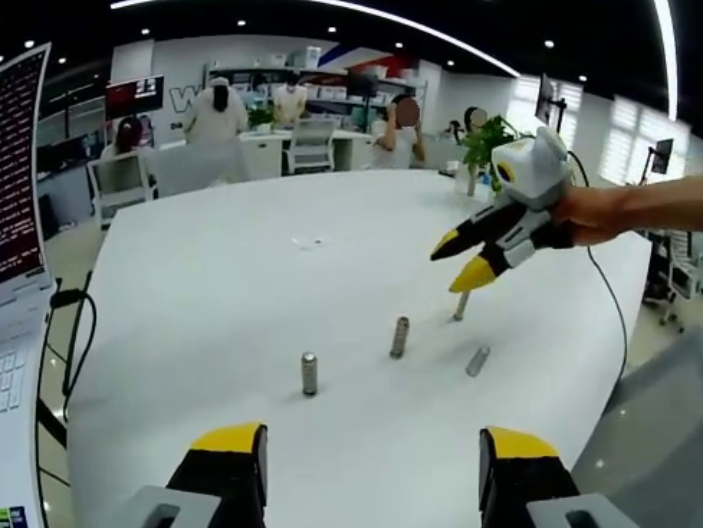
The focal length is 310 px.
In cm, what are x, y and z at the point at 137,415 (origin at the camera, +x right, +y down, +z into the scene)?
(-24.2, 15.6, 24.2)

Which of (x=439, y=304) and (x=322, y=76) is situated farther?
(x=322, y=76)

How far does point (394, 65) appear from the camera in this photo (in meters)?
5.72

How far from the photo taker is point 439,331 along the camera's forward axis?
0.41m

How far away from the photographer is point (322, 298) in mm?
460

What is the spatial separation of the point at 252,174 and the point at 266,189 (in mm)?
2073

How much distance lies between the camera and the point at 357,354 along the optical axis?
14.19 inches

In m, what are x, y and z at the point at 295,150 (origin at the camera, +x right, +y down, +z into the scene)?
(-0.591, -1.175, 2.958)

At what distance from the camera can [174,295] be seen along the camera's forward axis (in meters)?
0.44

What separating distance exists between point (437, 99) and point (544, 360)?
25.114ft

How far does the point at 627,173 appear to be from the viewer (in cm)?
343.0

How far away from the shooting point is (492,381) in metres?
0.32

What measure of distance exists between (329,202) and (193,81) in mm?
5570

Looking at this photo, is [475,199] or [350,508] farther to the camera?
[475,199]

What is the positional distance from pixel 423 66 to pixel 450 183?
6.41m

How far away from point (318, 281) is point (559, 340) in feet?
1.35

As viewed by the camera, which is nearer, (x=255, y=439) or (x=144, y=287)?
(x=255, y=439)

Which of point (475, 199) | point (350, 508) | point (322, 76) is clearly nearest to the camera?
point (350, 508)

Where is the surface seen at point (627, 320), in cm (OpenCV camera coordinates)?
(59.5, 10.7, 44.7)

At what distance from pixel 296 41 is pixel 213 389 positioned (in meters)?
6.45

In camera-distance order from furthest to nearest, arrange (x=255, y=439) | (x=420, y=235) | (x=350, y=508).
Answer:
1. (x=420, y=235)
2. (x=350, y=508)
3. (x=255, y=439)

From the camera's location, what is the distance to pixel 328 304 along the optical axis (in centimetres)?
44.7

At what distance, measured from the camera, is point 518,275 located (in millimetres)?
576
